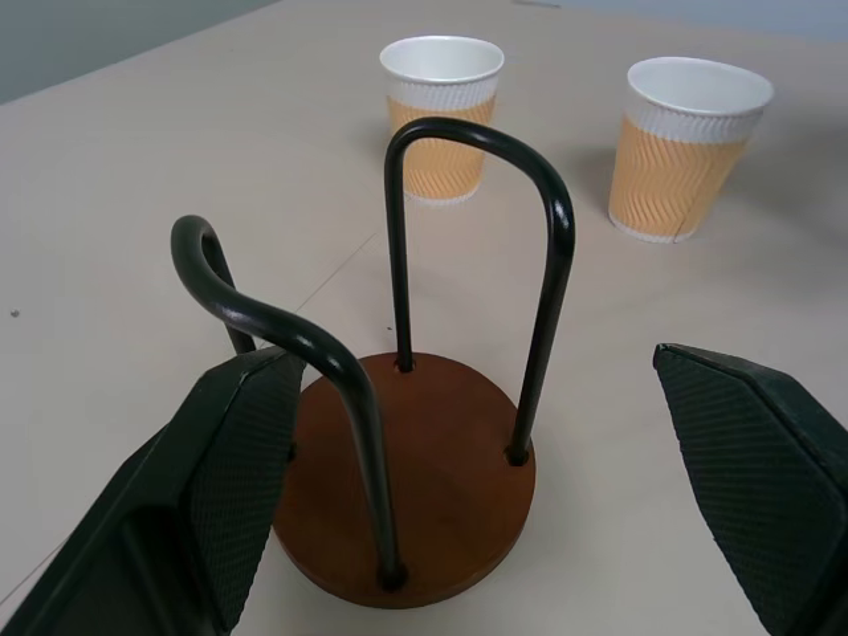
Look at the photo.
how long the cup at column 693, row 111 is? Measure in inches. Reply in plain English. Roughly 3.9 inches at its longest.
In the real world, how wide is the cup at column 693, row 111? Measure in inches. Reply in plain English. About 2.4 inches.
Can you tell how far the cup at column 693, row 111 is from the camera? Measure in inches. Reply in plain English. 9.8 inches from the camera.
